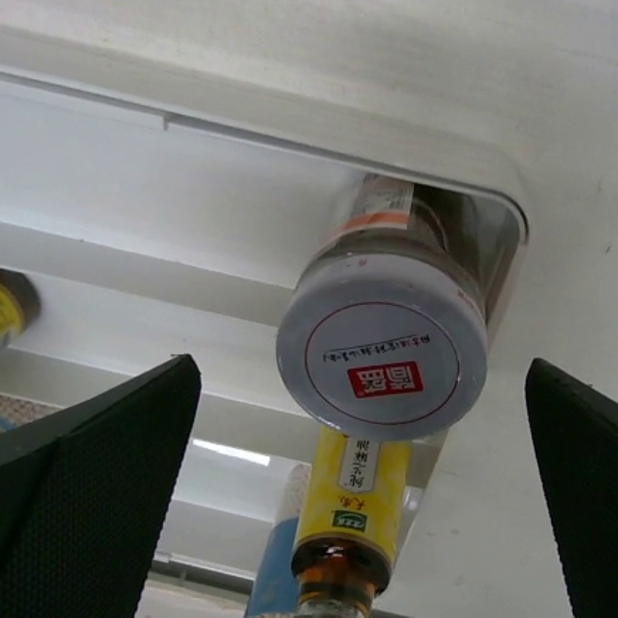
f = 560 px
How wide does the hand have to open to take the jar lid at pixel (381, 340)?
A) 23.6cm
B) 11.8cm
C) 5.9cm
C

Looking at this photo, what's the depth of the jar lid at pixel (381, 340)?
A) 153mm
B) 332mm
A

